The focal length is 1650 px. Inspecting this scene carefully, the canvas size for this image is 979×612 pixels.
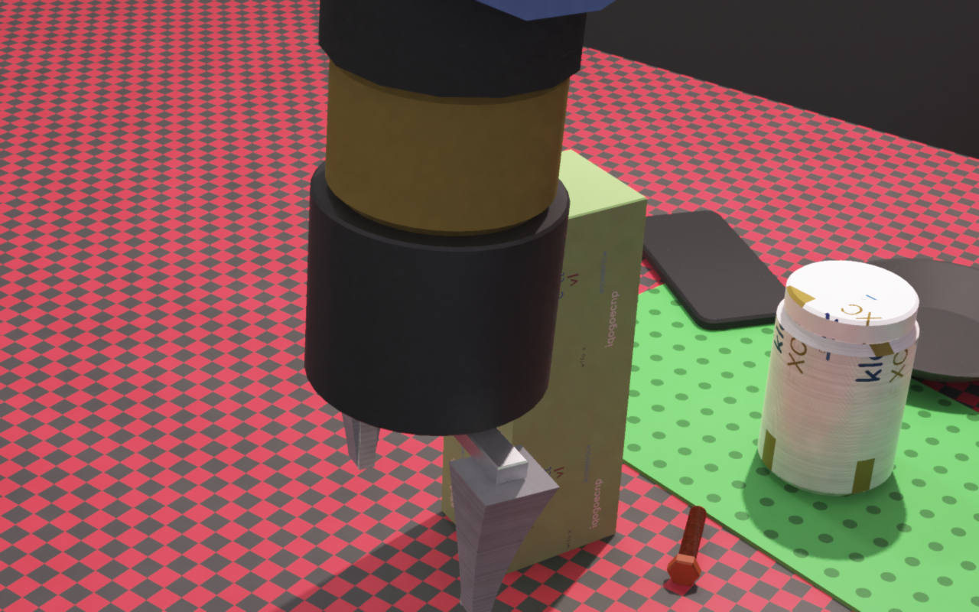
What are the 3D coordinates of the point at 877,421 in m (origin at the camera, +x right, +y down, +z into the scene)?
(0.217, 0.064, 0.923)

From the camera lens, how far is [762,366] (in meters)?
1.073

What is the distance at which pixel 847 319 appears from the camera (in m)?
0.894

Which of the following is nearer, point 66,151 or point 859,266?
point 859,266

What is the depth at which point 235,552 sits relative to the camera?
889 millimetres

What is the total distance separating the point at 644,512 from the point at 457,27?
22.62 inches

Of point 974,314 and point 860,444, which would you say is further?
point 974,314

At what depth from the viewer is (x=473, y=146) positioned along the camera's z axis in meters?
0.419

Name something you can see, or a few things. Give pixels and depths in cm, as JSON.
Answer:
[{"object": "phone", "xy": [711, 270], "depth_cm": 116.9}, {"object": "bolt", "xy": [688, 551], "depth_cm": 88.5}]

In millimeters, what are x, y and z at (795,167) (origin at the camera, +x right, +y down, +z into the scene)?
(252, -114, 1356)

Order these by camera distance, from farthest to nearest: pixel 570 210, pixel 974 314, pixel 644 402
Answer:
1. pixel 974 314
2. pixel 644 402
3. pixel 570 210

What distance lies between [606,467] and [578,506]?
0.026 m

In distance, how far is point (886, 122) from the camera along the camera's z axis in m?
3.425

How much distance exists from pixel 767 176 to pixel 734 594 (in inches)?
21.23

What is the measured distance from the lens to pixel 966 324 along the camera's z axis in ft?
3.688

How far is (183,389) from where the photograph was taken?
102.7 cm

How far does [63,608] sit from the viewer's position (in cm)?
84.4

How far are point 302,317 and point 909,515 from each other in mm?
418
